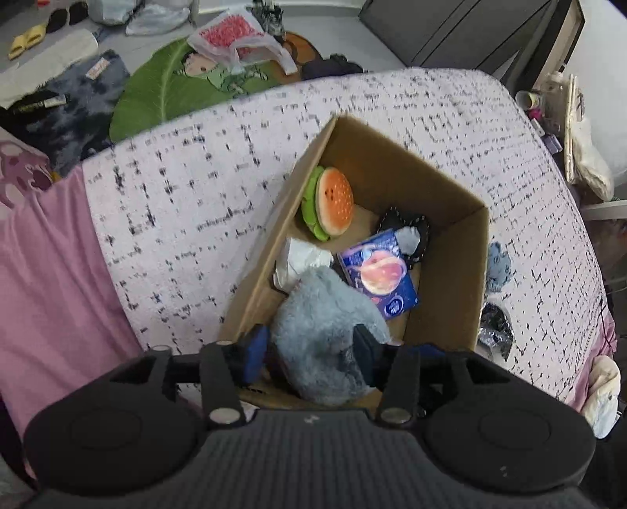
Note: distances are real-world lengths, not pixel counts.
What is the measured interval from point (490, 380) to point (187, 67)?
3.618ft

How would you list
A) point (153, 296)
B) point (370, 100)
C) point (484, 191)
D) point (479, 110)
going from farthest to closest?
point (479, 110), point (484, 191), point (370, 100), point (153, 296)

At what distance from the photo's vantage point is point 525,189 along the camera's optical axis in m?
0.41

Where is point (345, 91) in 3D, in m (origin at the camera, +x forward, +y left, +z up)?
(0.321, -0.044, 0.213)

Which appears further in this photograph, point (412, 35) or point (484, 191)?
point (412, 35)

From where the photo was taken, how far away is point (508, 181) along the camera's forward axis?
0.40 meters

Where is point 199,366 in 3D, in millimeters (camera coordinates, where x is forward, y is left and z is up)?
(90, 38, -36)

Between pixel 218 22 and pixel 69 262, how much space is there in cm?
103.1

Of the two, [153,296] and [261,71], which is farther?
[261,71]

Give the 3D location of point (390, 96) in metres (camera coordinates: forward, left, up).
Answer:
(0.347, -0.110, 0.227)

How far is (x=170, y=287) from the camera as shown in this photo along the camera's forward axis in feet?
0.70

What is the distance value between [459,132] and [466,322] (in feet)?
1.09

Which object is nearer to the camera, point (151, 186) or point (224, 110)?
point (151, 186)

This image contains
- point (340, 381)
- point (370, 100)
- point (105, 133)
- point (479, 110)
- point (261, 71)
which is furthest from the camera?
point (261, 71)

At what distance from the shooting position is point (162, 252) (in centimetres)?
21.5

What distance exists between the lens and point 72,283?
178 mm

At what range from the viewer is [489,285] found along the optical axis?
321 millimetres

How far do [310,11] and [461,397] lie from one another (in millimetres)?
1595

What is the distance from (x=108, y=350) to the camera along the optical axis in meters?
0.18

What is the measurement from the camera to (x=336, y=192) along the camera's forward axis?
9.31 inches

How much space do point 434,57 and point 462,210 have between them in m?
1.30

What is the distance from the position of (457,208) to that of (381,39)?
1507 mm

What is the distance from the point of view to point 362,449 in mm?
49
